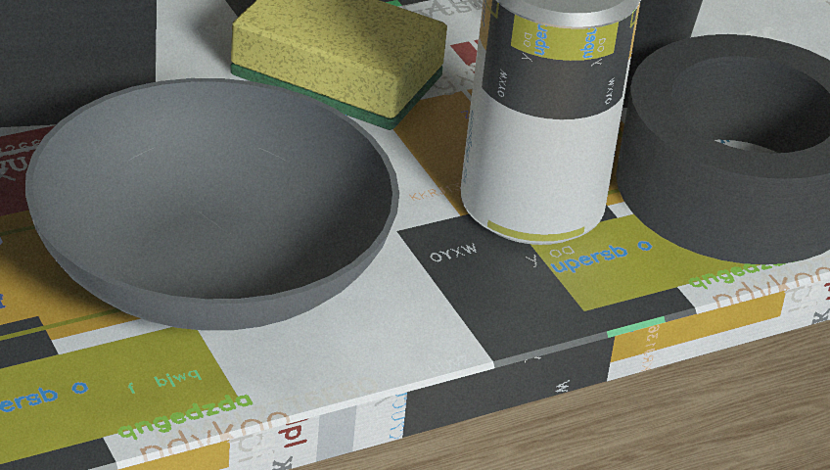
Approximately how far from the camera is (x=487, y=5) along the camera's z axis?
954mm

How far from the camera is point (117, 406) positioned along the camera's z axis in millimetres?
903

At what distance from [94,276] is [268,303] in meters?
0.07

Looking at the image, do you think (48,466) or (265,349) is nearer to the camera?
(48,466)

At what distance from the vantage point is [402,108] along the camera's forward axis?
106.8 centimetres

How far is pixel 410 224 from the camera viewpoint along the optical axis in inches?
39.84

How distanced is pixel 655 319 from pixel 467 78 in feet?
0.62

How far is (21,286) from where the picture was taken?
0.96 metres

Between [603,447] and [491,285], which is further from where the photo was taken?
[603,447]

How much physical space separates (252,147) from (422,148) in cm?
8.7

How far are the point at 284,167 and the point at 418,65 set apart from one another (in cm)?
9.7

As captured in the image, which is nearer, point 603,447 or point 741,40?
point 741,40

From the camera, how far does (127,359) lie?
0.93 metres

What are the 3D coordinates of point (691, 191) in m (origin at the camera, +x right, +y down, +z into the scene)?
(0.122, -0.019, 0.996)

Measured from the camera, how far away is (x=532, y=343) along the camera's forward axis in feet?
3.13

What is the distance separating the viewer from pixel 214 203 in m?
1.00

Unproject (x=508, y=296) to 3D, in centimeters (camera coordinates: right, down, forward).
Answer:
(4.0, 2.6, 97.8)
